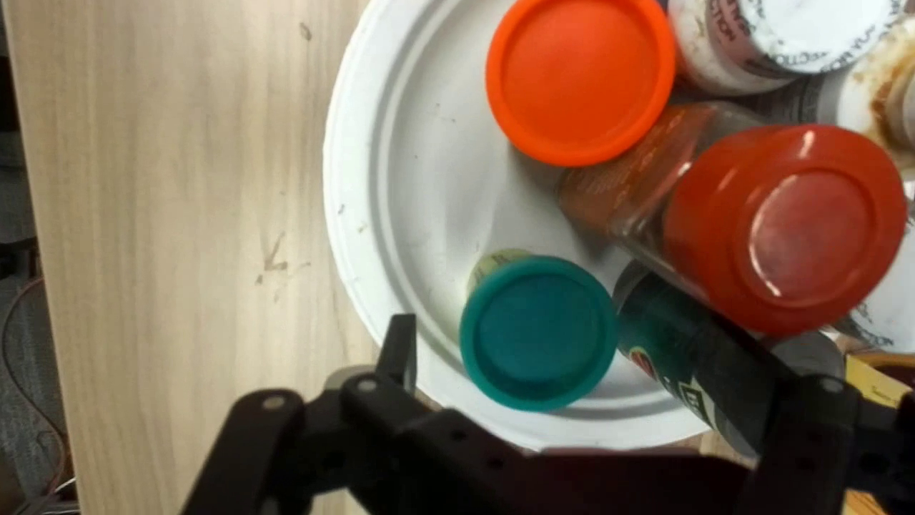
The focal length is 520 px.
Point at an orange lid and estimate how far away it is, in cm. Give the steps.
Pixel: (580, 63)
Edges: (486, 83), (672, 83)
Size in pixels = 672 - 486 = 186 px
True size ≈ 5.0 cm
Depth = focal length * true size / size in pixels = 520 * 5.0 / 186 = 14.0 cm
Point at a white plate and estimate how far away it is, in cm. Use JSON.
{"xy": [439, 199], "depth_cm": 20.4}
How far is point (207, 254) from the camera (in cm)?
20.8
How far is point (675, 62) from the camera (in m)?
0.14
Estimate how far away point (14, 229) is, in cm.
124.6
